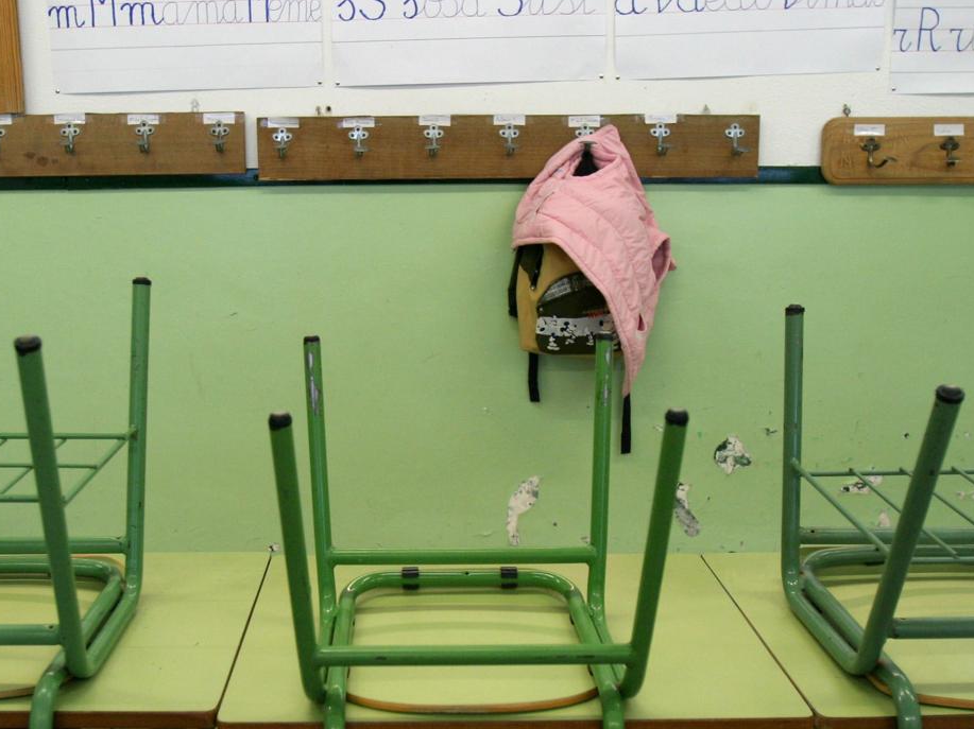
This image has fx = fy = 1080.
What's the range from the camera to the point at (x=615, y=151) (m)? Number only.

1.863

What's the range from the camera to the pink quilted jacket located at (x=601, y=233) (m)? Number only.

1.806

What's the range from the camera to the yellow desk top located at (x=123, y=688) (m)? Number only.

1.499

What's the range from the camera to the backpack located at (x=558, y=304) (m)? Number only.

1.859

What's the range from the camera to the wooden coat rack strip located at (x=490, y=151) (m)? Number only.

1.923

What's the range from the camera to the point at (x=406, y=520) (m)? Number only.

2.101

